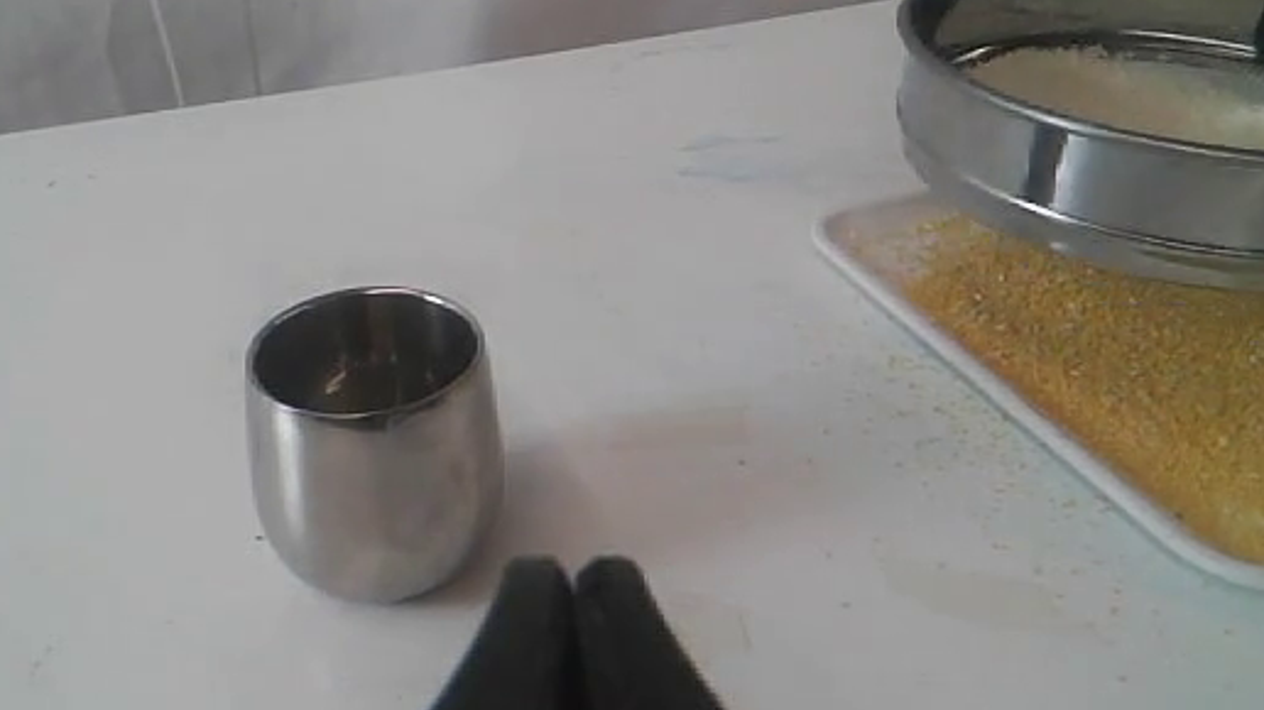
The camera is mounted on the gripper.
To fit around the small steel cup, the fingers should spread 70 mm.
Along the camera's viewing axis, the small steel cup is 313 mm out.
